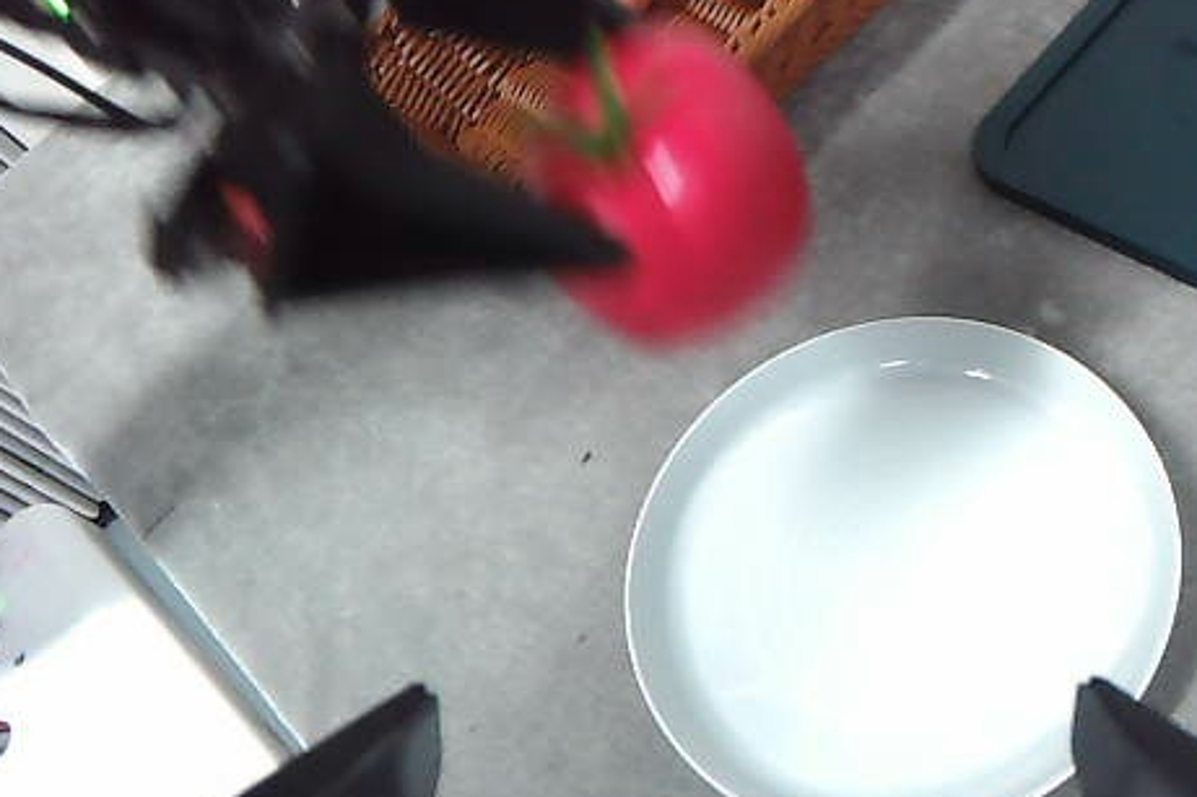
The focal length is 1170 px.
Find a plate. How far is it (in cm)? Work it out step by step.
Pixel: (904, 572)
Edge pixels: (715, 787), (1085, 366)
Span in the image = √((1085 - 715)² + (787 - 366)²) = 560 px
Physical span ≈ 18.3 cm
Depth = focal length · physical span / span in the image = 1170 · 18.3 / 560 = 38.2 cm
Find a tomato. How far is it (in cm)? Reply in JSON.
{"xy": [686, 183], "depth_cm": 26.4}
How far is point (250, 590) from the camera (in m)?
0.491
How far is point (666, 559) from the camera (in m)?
0.419
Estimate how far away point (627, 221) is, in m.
0.268
